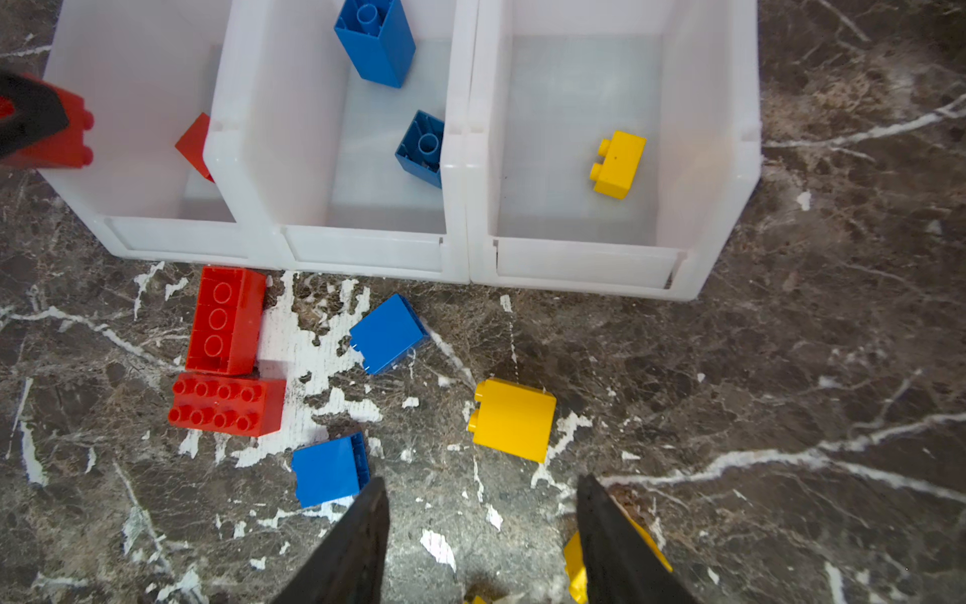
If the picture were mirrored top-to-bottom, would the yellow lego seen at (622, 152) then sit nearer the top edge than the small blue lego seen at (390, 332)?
no
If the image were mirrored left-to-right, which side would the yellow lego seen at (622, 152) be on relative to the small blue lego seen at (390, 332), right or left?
left
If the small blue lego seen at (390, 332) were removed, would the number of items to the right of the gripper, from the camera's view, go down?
no
